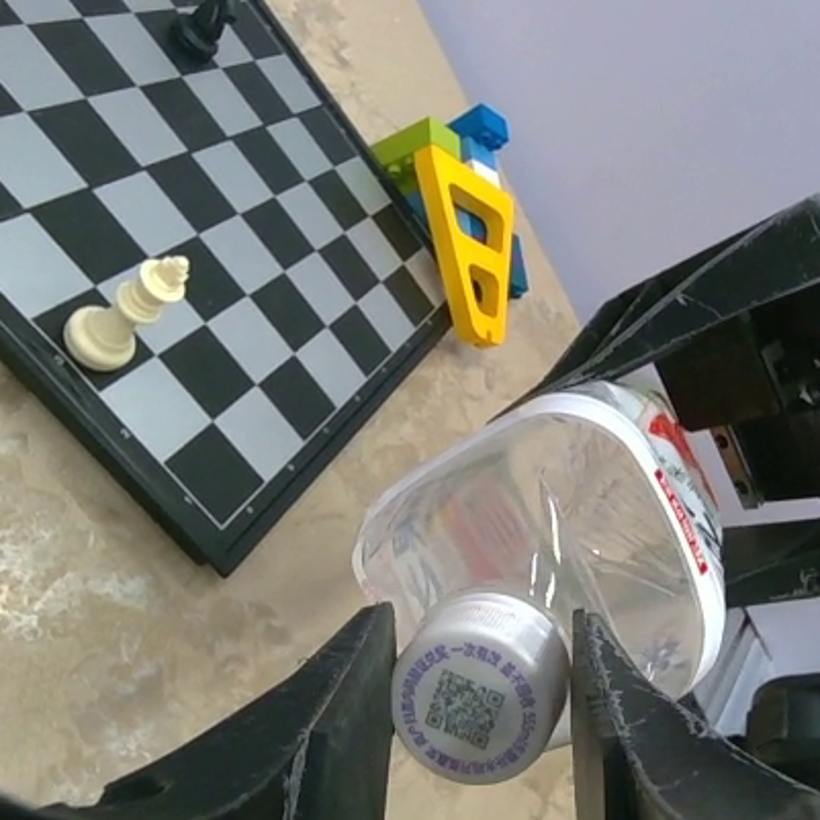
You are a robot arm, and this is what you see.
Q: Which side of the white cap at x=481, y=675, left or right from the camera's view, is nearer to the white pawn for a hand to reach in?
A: left
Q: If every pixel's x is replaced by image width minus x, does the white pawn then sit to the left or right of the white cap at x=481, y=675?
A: right
